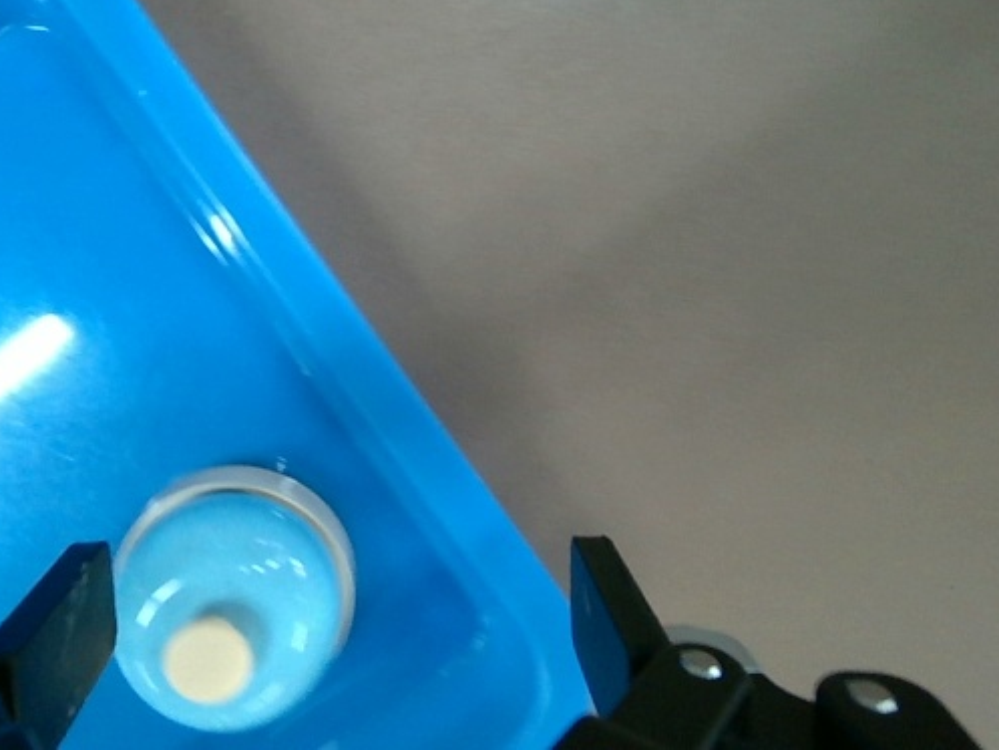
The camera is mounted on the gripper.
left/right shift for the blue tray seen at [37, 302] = 9 cm to the left
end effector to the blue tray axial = 5 cm
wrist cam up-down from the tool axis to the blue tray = 5 cm up
